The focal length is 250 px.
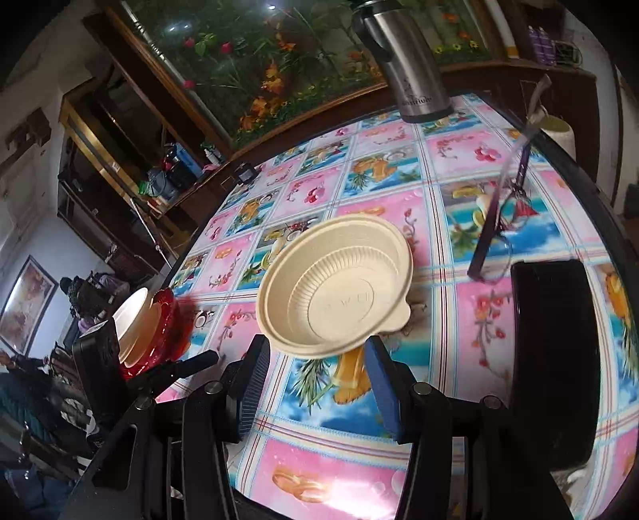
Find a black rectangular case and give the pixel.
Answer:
(551,360)

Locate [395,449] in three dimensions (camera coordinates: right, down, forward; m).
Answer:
(0.055, 0.119, 0.131)

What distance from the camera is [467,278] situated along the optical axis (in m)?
0.183

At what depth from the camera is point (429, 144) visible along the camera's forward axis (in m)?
0.341

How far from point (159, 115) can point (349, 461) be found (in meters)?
2.014

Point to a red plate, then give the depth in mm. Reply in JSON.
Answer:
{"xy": [170, 324], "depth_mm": 329}

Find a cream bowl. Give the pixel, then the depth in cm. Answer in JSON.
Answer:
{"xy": [134, 320], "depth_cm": 28.1}

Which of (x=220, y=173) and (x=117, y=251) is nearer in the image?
(x=220, y=173)

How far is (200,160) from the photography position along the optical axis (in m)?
1.525

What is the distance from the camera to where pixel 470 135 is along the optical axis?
0.301 metres

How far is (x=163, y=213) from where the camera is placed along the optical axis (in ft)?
6.009

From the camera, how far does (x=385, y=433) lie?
5.65 inches

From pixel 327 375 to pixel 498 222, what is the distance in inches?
8.72

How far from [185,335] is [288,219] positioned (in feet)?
0.848

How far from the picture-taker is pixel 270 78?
1024 millimetres

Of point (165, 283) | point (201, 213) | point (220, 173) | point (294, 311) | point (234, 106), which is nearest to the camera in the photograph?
point (294, 311)

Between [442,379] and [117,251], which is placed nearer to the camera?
[442,379]

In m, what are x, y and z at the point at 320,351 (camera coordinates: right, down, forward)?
(0.004, 0.051, 0.163)

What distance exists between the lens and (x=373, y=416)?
0.513 feet

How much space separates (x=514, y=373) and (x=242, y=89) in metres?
1.671
